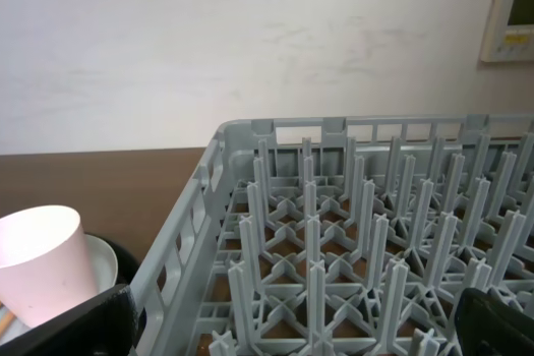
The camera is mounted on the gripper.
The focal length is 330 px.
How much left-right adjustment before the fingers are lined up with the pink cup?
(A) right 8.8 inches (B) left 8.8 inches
(B) left 8.8 inches

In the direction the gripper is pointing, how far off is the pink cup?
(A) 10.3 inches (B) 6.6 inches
(B) 6.6 inches

